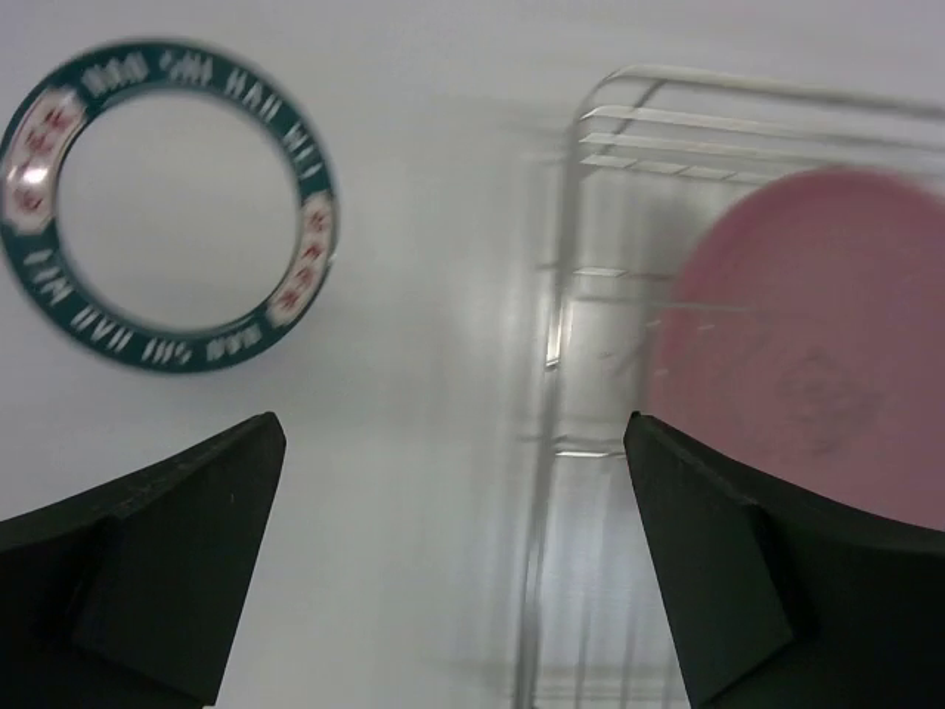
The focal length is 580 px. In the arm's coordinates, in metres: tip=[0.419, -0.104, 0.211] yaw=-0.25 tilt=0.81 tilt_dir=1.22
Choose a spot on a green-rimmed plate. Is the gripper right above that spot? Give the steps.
Green-rimmed plate: at (166, 207)
Spot straight below the gripper: (429, 362)
Gap right in the picture ≈ -0.148 m
Gap up in the picture ≈ 0.090 m
Picture right, in the arm's axes = (cos(yaw), sin(yaw)) = (cos(-0.25), sin(-0.25)) = (0.969, -0.247)
Picture up, in the arm's axes = (-sin(yaw), cos(yaw)) = (0.247, 0.969)
Move = gap right × picture right + gap up × picture up = -0.148 × (0.969, -0.247) + 0.090 × (0.247, 0.969) = (-0.121, 0.124) m
Goal = tip + move = (0.419, -0.104) + (-0.121, 0.124) = (0.298, 0.020) m
Distance to move = √((-0.121)² + 0.124²) = 0.173 m
Lined up (within 0.02 m)? 0.173 ≥ 0.02, so no
